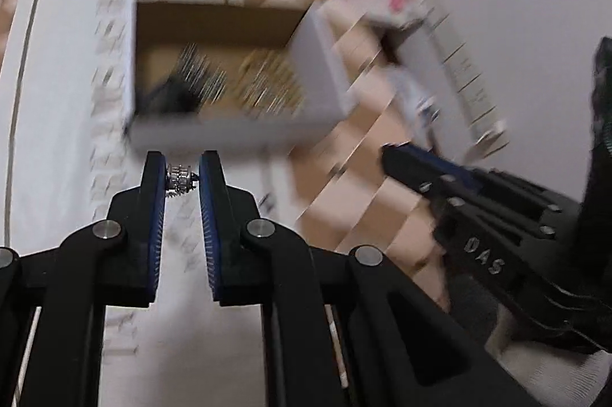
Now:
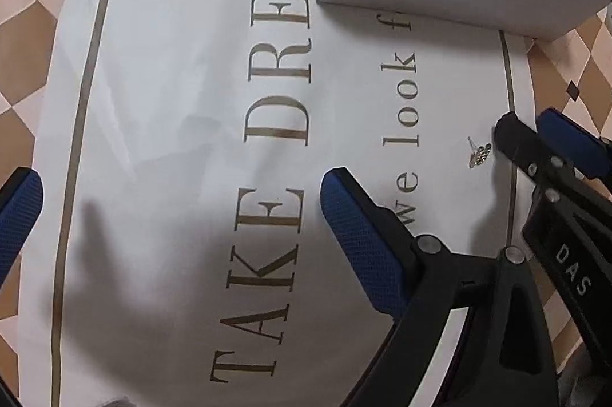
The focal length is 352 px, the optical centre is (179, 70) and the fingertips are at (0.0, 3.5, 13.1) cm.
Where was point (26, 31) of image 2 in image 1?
out of view
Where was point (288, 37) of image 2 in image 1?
[112, 174]
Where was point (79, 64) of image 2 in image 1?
[1, 193]
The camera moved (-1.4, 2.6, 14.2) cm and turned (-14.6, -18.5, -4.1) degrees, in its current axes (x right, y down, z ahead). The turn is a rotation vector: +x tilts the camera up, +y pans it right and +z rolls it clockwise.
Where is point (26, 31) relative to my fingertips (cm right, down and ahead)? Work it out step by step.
In image 1: out of view, so can't triangulate
Depth by eye ≈ 17.6 cm
Right of the camera ≈ -8.2 cm
Down from the camera ≈ -2.1 cm
From the fingertips = (right, down, depth) − fingertips = (-8.2, -2.1, 17.6) − (0.0, 3.5, 13.1) = (-8.2, -5.6, 4.5) cm
Would the fingertips close on that exact spot? no
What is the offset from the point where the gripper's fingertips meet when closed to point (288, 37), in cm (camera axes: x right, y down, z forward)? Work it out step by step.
In image 1: (112, 174)
Lens distortion: too large to triangulate
Depth by eye ≈ 15.5 cm
Right of the camera ≈ 5.0 cm
Down from the camera ≈ -1.5 cm
From the fingertips = (right, down, depth) − fingertips = (5.0, -1.5, 15.5) − (0.0, 3.5, 13.1) = (5.0, -5.0, 2.4) cm
Would the fingertips close on that exact spot? no
